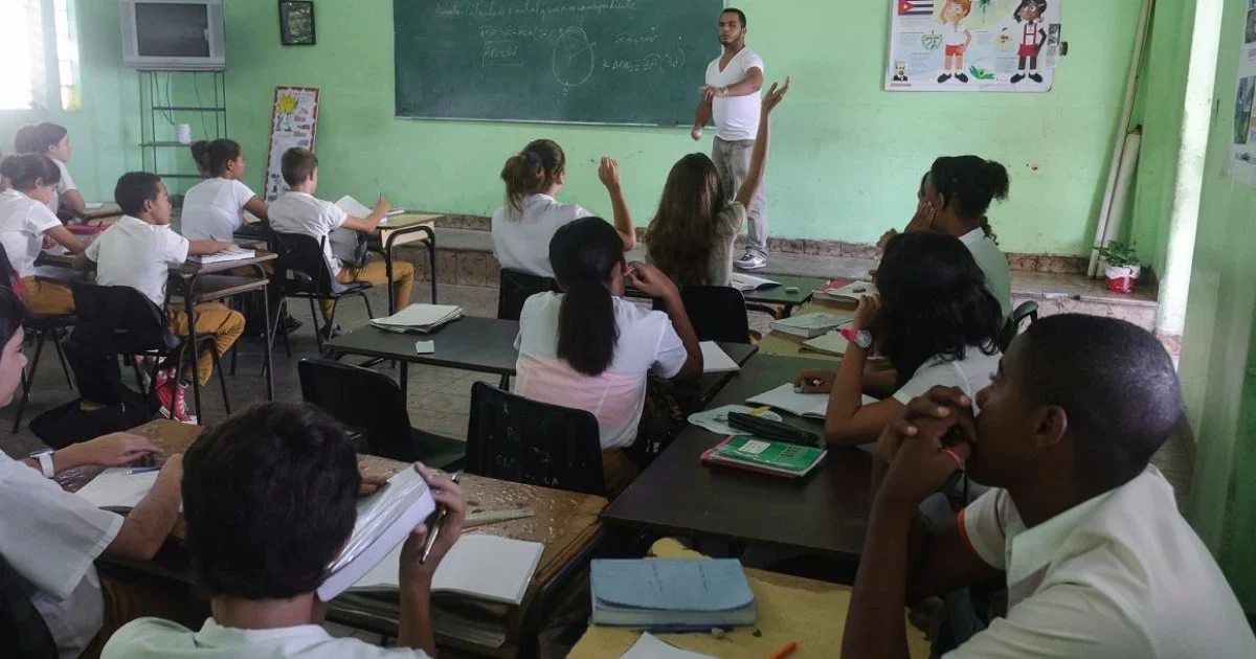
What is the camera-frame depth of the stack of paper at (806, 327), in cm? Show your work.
Opposite edges: (773, 329), (850, 319)
True span parallel to the image plane ≈ 27.5 cm
Span in pixels = √((850 - 773)² + (329 - 319)²) = 78 px
Focal length ≈ 1000 px
Distance = focal length × true span / span in pixels = 1000 × 27.5 / 78 = 352.6 cm
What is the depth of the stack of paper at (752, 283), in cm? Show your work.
Opposite edges: (730, 276), (781, 285)
True span parallel to the image plane ≈ 21.6 cm
Span in pixels = √((781 - 730)² + (285 - 276)²) = 52 px
Distance = focal length × true span / span in pixels = 1000 × 21.6 / 52 = 415.4 cm
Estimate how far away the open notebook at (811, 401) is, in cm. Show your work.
Opposite edges: (746, 400), (878, 400)
True span parallel to the image plane ≈ 32.3 cm
Span in pixels = 878 - 746 = 132 px
Distance = focal length × true span / span in pixels = 1000 × 32.3 / 132 = 244.7 cm
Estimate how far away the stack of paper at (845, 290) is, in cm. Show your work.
Opposite edges: (814, 292), (876, 292)
True span parallel to the image plane ≈ 25.0 cm
Span in pixels = 876 - 814 = 62 px
Distance = focal length × true span / span in pixels = 1000 × 25.0 / 62 = 403.2 cm
